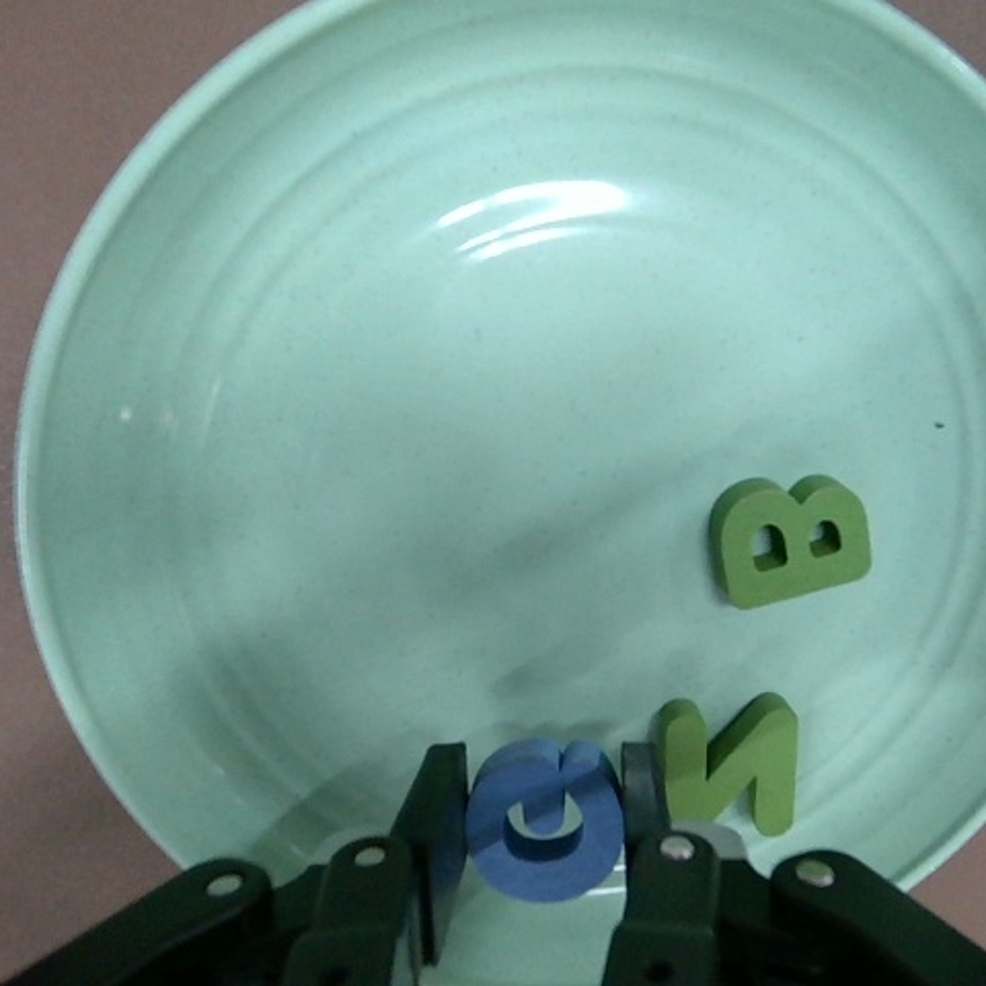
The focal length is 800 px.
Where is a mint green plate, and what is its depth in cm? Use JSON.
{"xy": [422, 337], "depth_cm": 14.8}
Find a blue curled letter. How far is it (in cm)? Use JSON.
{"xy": [545, 863], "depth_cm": 14.2}
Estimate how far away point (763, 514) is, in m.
0.160
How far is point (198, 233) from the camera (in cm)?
12.8
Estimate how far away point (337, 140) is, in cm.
13.1
